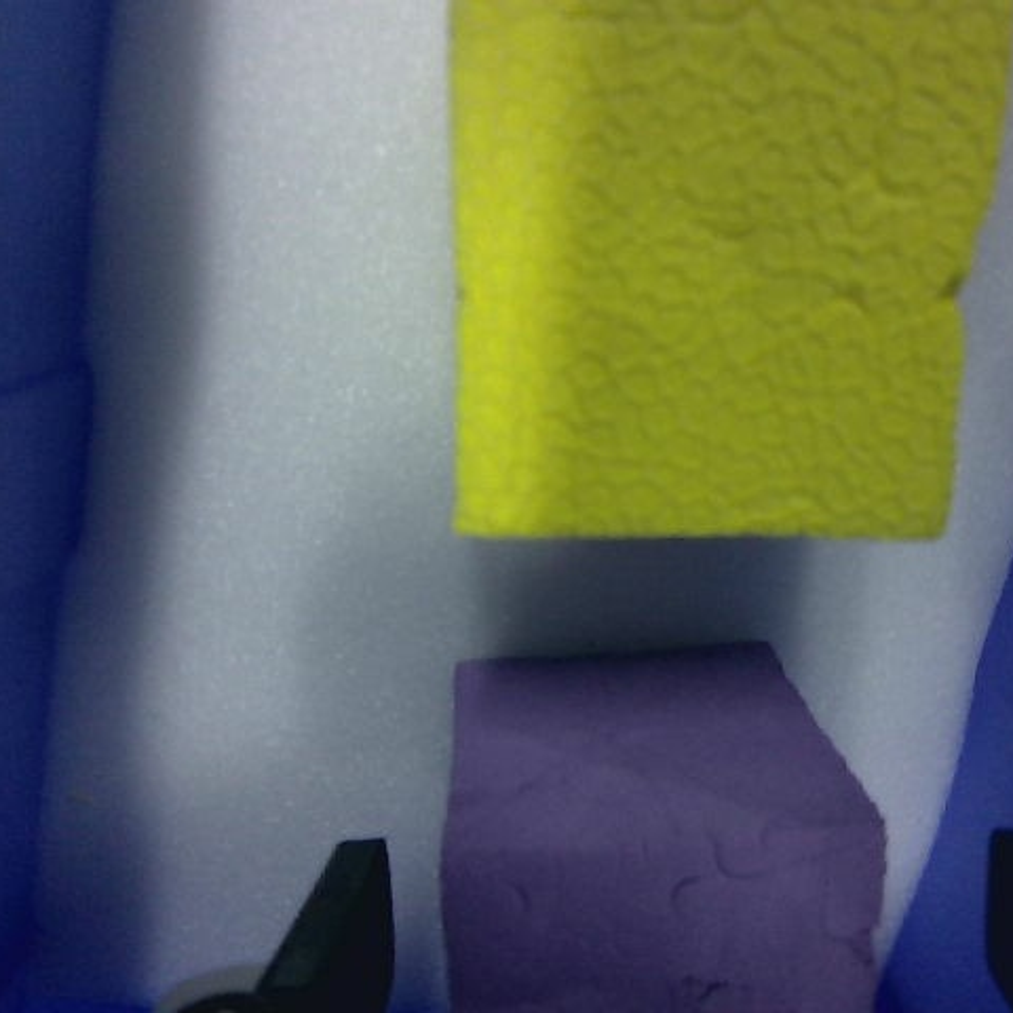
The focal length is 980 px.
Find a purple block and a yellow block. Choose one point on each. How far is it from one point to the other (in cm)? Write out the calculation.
Purple block: pixel (663, 834), depth ≈ 12.5 cm
Yellow block: pixel (710, 262), depth ≈ 10.2 cm
Gap in the image plane ≈ 6.8 cm
Depth gap = 12.5 - 10.2 = 2.3 cm
Straight-line distance = √(gap in the image plane² + depth gap²) = √(6.8² + 2.3²) = 7.2 cm
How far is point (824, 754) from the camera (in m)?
0.14
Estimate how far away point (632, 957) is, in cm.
12.7
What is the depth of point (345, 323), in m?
0.16
